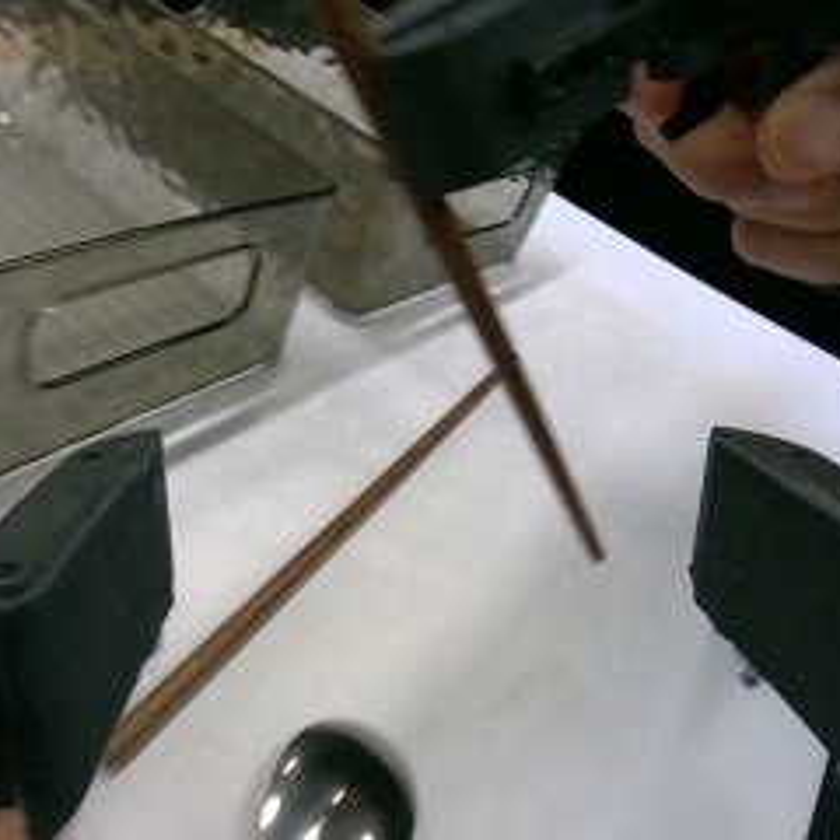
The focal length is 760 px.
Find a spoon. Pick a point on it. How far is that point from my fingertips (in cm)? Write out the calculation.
Where the fingertips would meet: pixel (438, 470), depth ≈ 11.4 cm
Spoon: pixel (334, 792), depth ≈ 18.8 cm
Ahead = object depth − fingertip depth = 18.8 − 11.4 = 7.4 cm
Right of the fingertips ≈ -1.9 cm
Down from the fingertips ≈ 8.5 cm
Total distance = √(ahead² + right² + down²) = √(7.4² + (-1.9)² + 8.5²) = 11.4 cm
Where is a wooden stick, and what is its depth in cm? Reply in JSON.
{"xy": [148, 715], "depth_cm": 18.6}
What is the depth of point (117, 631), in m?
0.084
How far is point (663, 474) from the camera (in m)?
0.332
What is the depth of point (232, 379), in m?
0.291
